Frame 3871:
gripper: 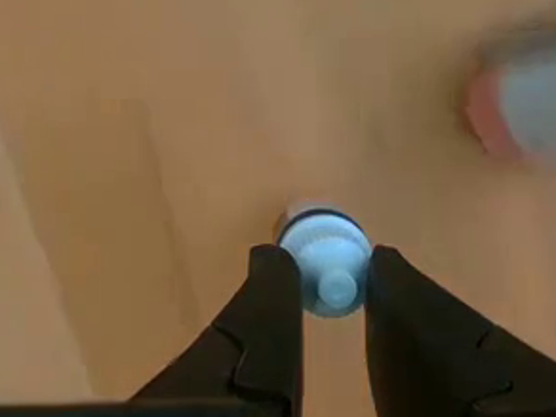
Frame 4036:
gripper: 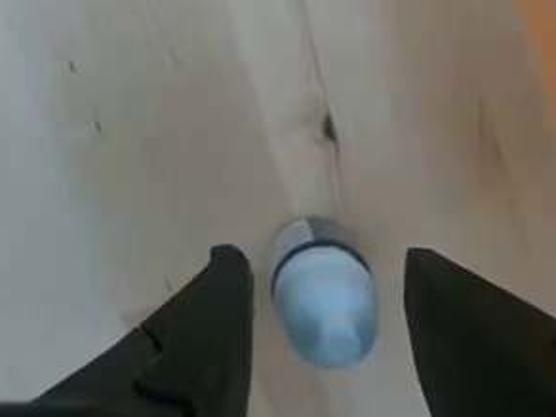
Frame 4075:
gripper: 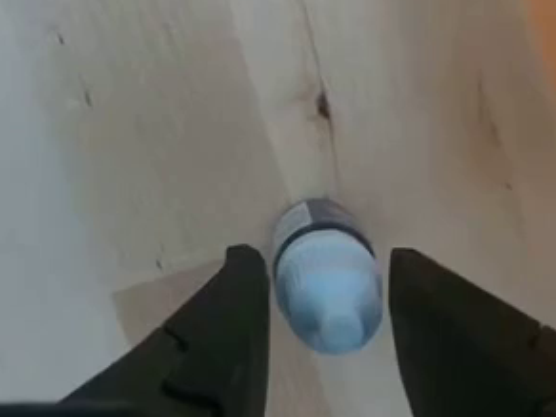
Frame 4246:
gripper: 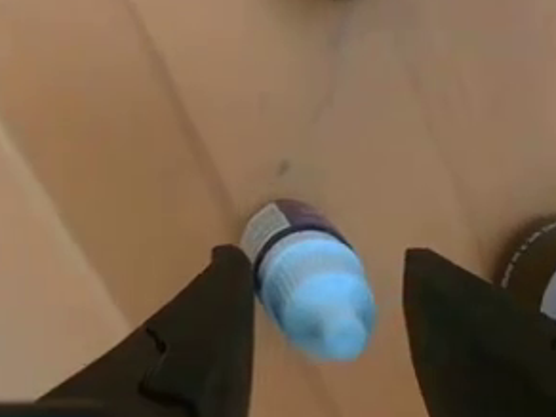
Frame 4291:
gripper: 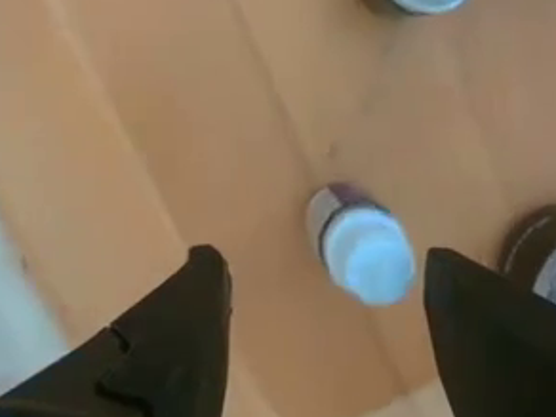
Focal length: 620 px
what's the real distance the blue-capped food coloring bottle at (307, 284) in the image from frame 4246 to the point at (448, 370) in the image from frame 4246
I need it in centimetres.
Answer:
2.3 cm
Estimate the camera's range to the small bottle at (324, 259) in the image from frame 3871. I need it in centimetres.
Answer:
10.4 cm
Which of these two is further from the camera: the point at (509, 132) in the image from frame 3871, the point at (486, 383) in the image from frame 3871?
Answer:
the point at (509, 132) in the image from frame 3871
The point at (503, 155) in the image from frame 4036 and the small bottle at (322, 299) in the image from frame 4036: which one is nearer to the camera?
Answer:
the small bottle at (322, 299) in the image from frame 4036
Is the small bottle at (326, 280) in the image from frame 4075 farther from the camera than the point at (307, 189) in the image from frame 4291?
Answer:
no
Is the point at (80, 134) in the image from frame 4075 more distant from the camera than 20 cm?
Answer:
no
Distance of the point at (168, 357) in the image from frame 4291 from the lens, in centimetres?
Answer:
6.8 cm
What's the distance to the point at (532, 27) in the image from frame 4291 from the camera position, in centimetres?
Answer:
15.4 cm
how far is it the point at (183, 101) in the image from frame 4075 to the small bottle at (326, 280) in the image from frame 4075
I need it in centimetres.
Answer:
5.1 cm
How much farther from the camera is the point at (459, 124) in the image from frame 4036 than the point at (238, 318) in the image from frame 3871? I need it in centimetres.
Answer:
5.2 cm
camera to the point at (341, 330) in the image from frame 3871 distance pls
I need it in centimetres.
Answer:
15.8 cm
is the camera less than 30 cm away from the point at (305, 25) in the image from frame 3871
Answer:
yes
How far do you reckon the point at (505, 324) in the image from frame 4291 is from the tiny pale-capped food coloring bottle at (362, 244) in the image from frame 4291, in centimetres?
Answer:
4.7 cm
